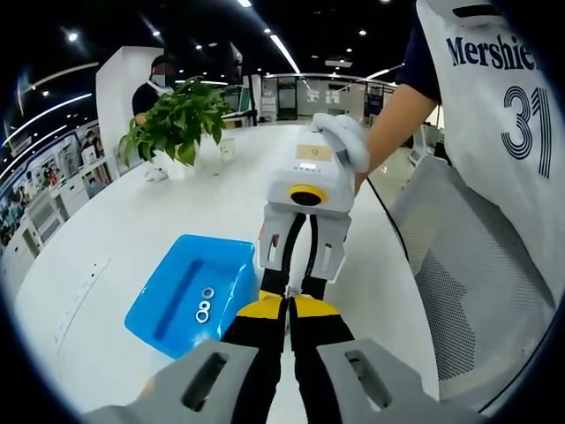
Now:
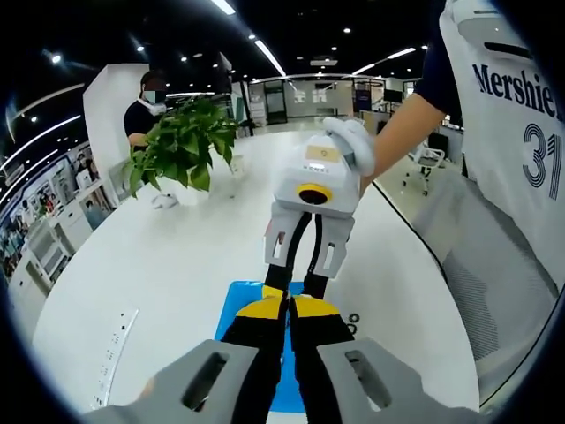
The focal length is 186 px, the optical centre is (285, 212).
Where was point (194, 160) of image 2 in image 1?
[183, 136]
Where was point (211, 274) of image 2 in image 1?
[175, 235]
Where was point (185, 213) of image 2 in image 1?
[173, 186]
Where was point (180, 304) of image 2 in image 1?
[143, 258]
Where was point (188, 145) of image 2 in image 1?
[178, 120]
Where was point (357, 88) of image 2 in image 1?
[370, 93]
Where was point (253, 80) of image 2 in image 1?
[267, 75]
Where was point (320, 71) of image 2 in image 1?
[334, 71]
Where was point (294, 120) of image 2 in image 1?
[304, 118]
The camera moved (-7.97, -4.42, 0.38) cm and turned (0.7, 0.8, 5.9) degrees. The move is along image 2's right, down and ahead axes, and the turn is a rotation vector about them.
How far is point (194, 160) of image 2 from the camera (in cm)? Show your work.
In image 1: (183, 136)
Lens distortion: too large to triangulate
Depth by eye ≈ 45.4 cm
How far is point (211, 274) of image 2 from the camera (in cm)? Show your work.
In image 1: (175, 235)
Lens distortion: too large to triangulate
Depth by eye ≈ 32.3 cm
